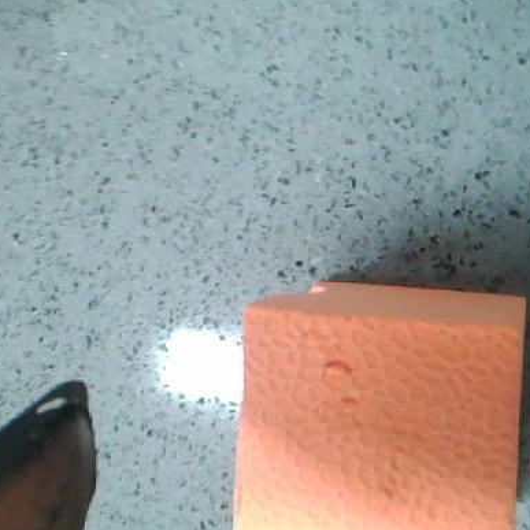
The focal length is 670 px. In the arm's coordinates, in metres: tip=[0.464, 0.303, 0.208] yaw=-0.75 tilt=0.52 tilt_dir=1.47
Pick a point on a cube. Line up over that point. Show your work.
Cube: at (381, 430)
Going straight down, the gripper lands at: (372, 399)
Offset right in the picture: about 0.001 m
Offset up in the picture: about -0.007 m
Picture right, in the arm's axes = (cos(yaw), sin(yaw)) = (cos(-0.75), sin(-0.75)) = (0.732, -0.682)
Picture up, in the arm's axes = (-sin(yaw), cos(yaw)) = (0.682, 0.732)
Move = offset right * picture right + offset up * picture up = 0.001 * (0.732, -0.682) + (-0.007) * (0.682, 0.732) = (-0.004, -0.006) m
Target = tip + move = (0.464, 0.303) + (-0.004, -0.006) = (0.460, 0.297) m
Distance to move = sqrt((-0.004)^2 + (-0.006)^2) = 0.007 m
Lined up before the move (within 0.02 m)? 0.007 < 0.02, so yes
